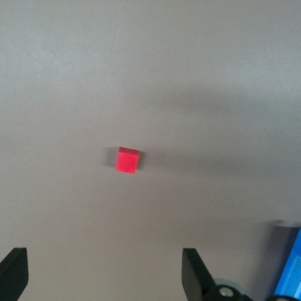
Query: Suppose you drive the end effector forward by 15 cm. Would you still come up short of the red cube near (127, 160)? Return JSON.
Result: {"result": true}
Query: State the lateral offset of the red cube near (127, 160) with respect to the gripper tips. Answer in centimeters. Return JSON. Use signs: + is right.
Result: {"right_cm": 1.8}
